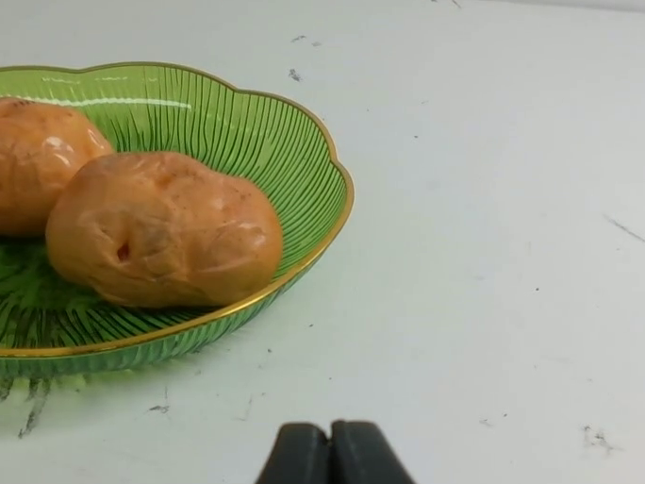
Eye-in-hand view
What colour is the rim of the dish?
Gold
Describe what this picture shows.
Two wrinkled, orange-brown, potato-like items sit in a green ribbed glass dish with a gold rim on a scuffed white surface, with dark gripper tips at the bottom edge.
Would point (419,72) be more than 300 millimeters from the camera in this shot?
yes
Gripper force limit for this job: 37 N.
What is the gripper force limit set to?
37 N
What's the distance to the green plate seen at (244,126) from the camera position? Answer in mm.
462
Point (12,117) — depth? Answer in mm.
368
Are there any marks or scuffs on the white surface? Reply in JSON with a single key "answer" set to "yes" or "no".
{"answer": "yes"}
